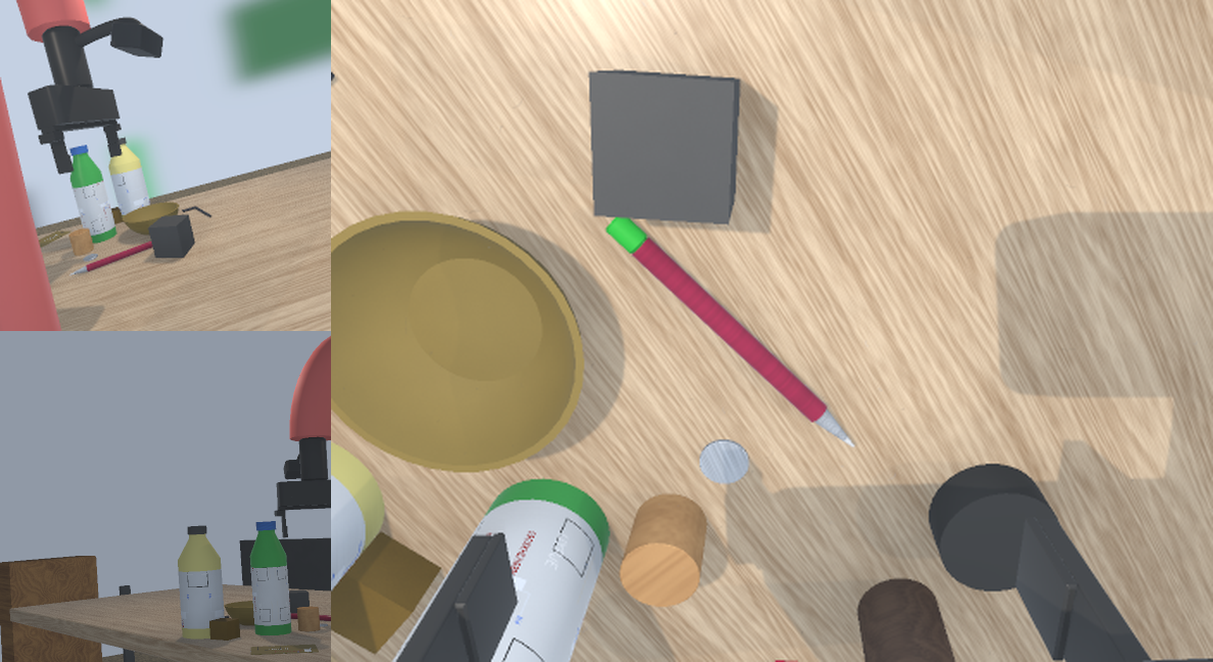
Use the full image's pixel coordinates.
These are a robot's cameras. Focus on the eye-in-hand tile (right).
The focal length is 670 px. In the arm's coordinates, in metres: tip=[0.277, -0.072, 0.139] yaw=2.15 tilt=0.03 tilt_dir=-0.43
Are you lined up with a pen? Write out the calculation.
Pen: pixel (722, 323)
Where the gripper would land: (769, 316)
Offset right in the picture ≈ -0.018 m
Offset up in the picture ≈ 0.001 m
Picture right, in the arm's axes = (cos(yaw), sin(yaw)) = (cos(2.15), sin(2.15)) = (-0.547, 0.837)
Picture up, in the arm's axes = (-sin(yaw), cos(yaw)) = (-0.837, -0.547)
Move = offset right * picture right + offset up * picture up = -0.018 * (-0.547, 0.837) + 0.001 * (-0.837, -0.547) = (0.009, -0.016) m
Target = tip + move = (0.277, -0.072) + (0.009, -0.016) = (0.286, -0.088) m
Distance to move = sqrt(0.009^2 + (-0.016)^2) = 0.018 m
Lined up (within 0.02 m)? 0.018 < 0.02, so yes
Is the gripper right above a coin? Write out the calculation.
Coin: pixel (724, 461)
Where the gripper would land: (769, 316)
Offset right in the picture ≈ -0.020 m
Offset up in the picture ≈ -0.066 m
Picture right, in the arm's axes = (cos(yaw), sin(yaw)) = (cos(2.15), sin(2.15)) = (-0.547, 0.837)
Picture up, in the arm's axes = (-sin(yaw), cos(yaw)) = (-0.837, -0.547)
Move = offset right * picture right + offset up * picture up = -0.020 * (-0.547, 0.837) + (-0.066) * (-0.837, -0.547) = (0.066, 0.019) m
Target = tip + move = (0.277, -0.072) + (0.066, 0.019) = (0.343, -0.053) m
Distance to move = sqrt(0.066^2 + 0.019^2) = 0.069 m
Lined up (within 0.02 m)? 0.069 >= 0.02, so no
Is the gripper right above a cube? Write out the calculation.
Cube: pixel (664, 145)
Where the gripper would land: (769, 316)
Offset right in the picture ≈ -0.030 m
Offset up in the picture ≈ 0.071 m
Picture right, in the arm's axes = (cos(yaw), sin(yaw)) = (cos(2.15), sin(2.15)) = (-0.547, 0.837)
Picture up, in the arm's axes = (-sin(yaw), cos(yaw)) = (-0.837, -0.547)
Move = offset right * picture right + offset up * picture up = -0.030 * (-0.547, 0.837) + 0.071 * (-0.837, -0.547) = (-0.043, -0.064) m
Target = tip + move = (0.277, -0.072) + (-0.043, -0.064) = (0.234, -0.136) m
Distance to move = sqrt((-0.043)^2 + (-0.064)^2) = 0.077 m
Lined up (within 0.02 m)? 0.077 >= 0.02, so no
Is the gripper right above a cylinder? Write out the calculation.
Cylinder: pixel (664, 550)
Where the gripper would land: (769, 316)
Offset right in the picture ≈ -0.043 m
Offset up in the picture ≈ -0.086 m
Picture right, in the arm's axes = (cos(yaw), sin(yaw)) = (cos(2.15), sin(2.15)) = (-0.547, 0.837)
Picture up, in the arm's axes = (-sin(yaw), cos(yaw)) = (-0.837, -0.547)
Move = offset right * picture right + offset up * picture up = -0.043 * (-0.547, 0.837) + (-0.086) * (-0.837, -0.547) = (0.096, 0.011) m
Target = tip + move = (0.277, -0.072) + (0.096, 0.011) = (0.373, -0.061) m
Distance to move = sqrt(0.096^2 + 0.011^2) = 0.097 m
Lined up (within 0.02 m)? 0.097 >= 0.02, so no
